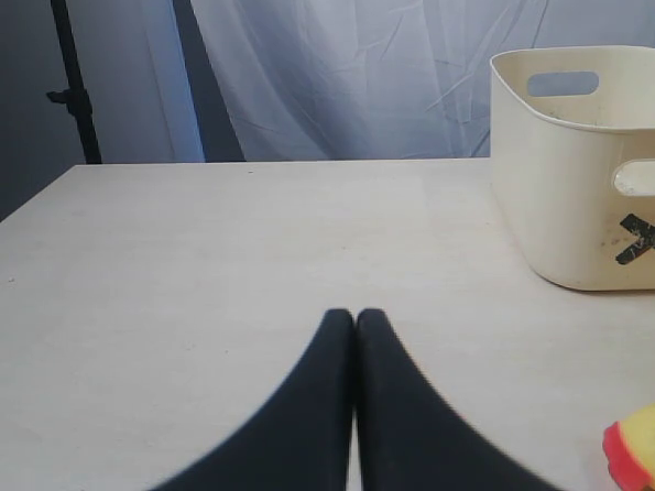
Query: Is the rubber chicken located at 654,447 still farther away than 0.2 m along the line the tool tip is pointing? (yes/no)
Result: no
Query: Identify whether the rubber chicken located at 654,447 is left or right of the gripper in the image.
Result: right
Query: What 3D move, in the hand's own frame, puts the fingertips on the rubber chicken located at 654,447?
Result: 0.153 m right, 0.143 m down, 0.117 m forward
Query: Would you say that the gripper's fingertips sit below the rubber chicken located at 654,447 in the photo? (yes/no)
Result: no
